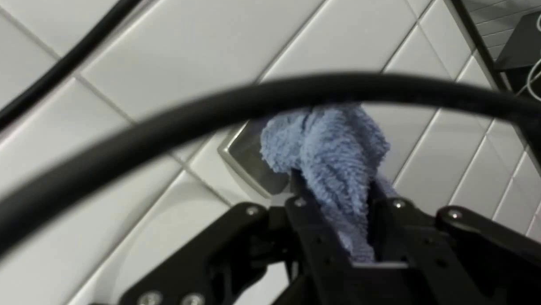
Need the farther of the blue towel at x=334, y=153 and point x=146, y=16 from the camera. Tell me briefly.
Point x=146, y=16 is further.
The metal hook at x=255, y=163 — depth? Tell me briefly.
It's 0.216m away.
Estimate how far from the lens point x=466, y=277 is. Tell me briefly.
Close to 0.080m.
Do you think the tiled wall at x=202, y=47 or point x=149, y=284 is closer to the camera? Tell me briefly.
Point x=149, y=284 is nearer.
